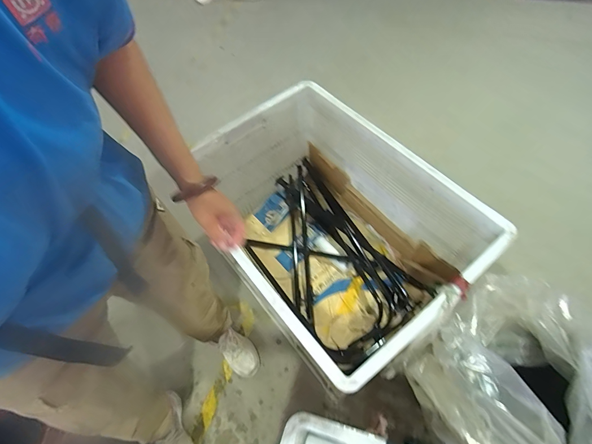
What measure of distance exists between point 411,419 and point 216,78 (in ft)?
7.18

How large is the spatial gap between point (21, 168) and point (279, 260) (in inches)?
45.16

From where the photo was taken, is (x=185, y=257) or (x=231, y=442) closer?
(x=185, y=257)

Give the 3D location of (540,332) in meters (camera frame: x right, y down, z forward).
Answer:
(0.603, 0.272, 0.836)

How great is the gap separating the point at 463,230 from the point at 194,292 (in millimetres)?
732

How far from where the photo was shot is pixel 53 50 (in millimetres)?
241

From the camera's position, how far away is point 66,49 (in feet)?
0.83

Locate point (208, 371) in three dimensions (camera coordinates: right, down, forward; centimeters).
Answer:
(-30.9, 52.5, 119.3)

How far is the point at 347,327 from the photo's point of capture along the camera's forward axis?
3.905 feet

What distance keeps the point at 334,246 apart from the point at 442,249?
0.41m

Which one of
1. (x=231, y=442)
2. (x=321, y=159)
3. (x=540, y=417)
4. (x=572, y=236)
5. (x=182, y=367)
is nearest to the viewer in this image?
(x=540, y=417)

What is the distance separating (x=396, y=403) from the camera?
1116mm

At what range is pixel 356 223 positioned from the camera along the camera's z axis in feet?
4.46

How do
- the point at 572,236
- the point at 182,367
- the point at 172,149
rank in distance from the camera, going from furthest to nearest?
1. the point at 572,236
2. the point at 182,367
3. the point at 172,149

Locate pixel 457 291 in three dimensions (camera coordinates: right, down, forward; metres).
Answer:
(0.355, 0.154, 0.747)

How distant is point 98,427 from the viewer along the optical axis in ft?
2.17

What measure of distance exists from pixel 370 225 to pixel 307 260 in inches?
11.45

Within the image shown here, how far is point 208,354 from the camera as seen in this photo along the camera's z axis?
122.2 centimetres

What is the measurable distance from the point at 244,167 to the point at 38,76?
102.5cm

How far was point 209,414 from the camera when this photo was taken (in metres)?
1.12

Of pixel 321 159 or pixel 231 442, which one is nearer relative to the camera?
pixel 231 442

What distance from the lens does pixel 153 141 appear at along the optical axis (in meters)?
0.49

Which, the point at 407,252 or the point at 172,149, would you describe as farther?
the point at 407,252
